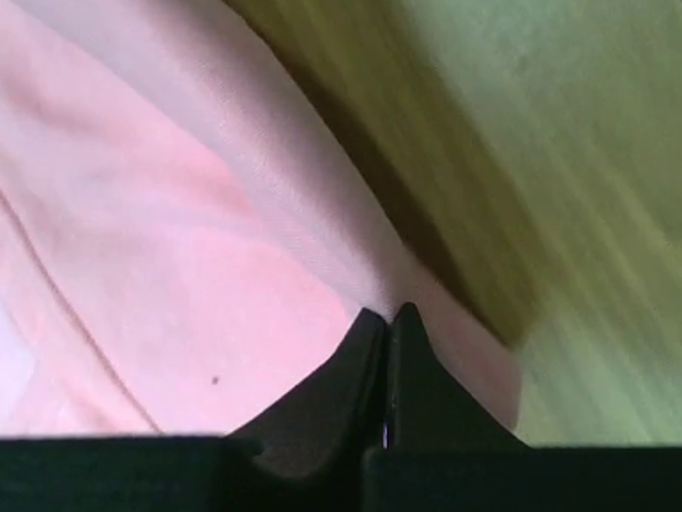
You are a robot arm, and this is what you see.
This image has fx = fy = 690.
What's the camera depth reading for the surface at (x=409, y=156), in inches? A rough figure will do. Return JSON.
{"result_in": 7}
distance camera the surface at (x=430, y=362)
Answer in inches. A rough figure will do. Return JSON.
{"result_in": 4}
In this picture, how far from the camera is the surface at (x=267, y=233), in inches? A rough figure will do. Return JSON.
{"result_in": 8}
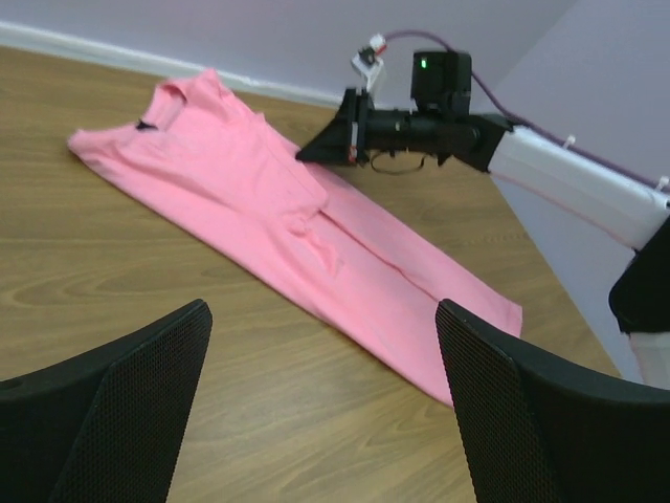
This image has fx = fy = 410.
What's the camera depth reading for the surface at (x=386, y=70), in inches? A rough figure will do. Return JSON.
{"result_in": 30}
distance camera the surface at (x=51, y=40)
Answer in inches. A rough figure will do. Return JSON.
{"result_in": 19}
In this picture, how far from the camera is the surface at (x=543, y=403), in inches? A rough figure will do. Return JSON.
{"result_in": 3}
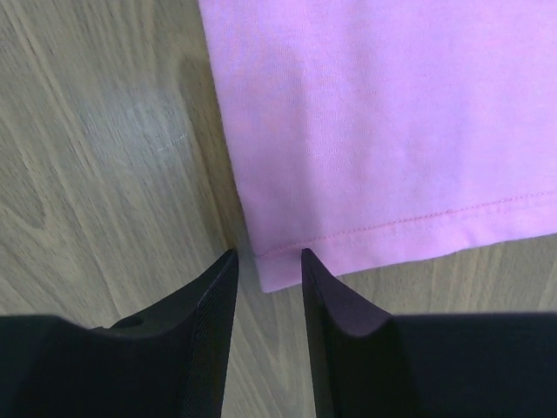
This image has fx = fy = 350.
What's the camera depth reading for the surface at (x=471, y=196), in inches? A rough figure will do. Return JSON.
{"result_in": 6}
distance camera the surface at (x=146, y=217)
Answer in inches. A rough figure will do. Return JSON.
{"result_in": 5}
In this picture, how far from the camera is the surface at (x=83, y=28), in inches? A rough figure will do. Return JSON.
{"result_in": 4}
